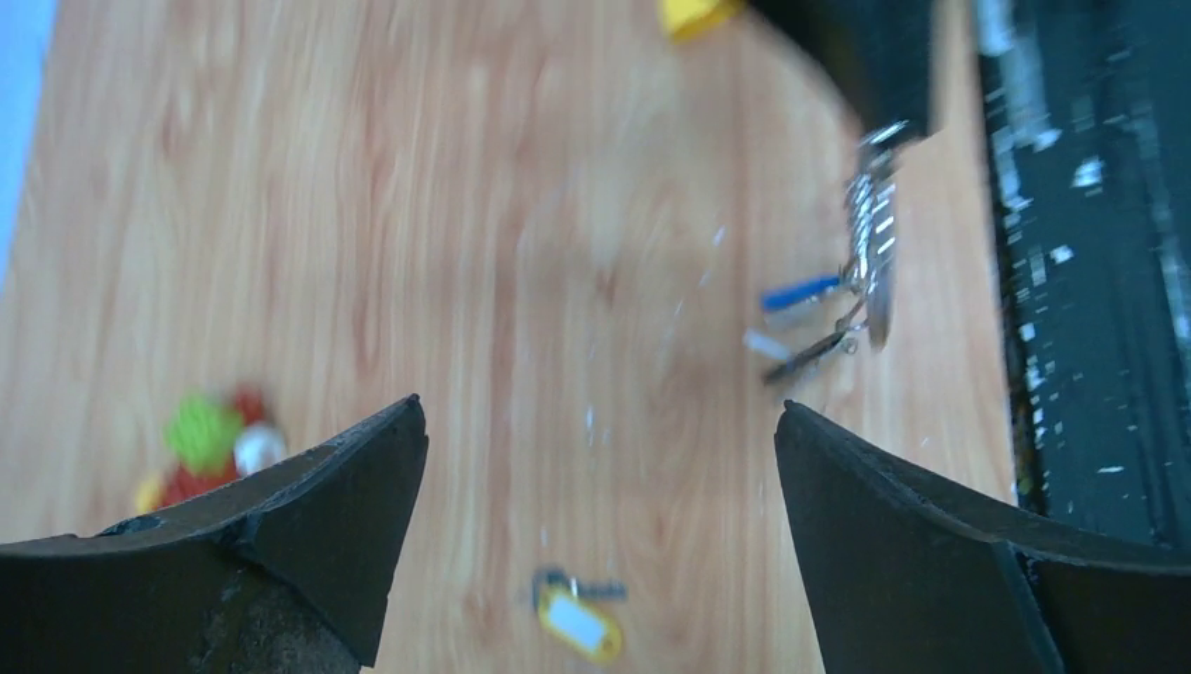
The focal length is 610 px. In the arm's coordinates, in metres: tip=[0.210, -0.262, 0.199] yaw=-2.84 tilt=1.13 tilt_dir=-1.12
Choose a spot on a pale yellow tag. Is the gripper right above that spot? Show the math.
Pale yellow tag: pixel (572, 618)
Spot straight below the gripper: (703, 449)
Offset right in the picture ≈ -0.072 m
Offset up in the picture ≈ -0.089 m
Picture right, in the arm's axes = (cos(yaw), sin(yaw)) = (cos(-2.84), sin(-2.84)) = (-0.955, -0.297)
Picture up, in the arm's axes = (-sin(yaw), cos(yaw)) = (0.297, -0.955)
Move = offset right · picture right + offset up · picture up = -0.072 · (-0.955, -0.297) + (-0.089) · (0.297, -0.955) = (0.042, 0.106) m
New position = tip + move = (0.210, -0.262) + (0.042, 0.106) = (0.252, -0.156) m
Length of the move = √(0.042² + 0.106²) = 0.114 m
Lined up (within 0.02 m)? 0.114 ≥ 0.02, so no
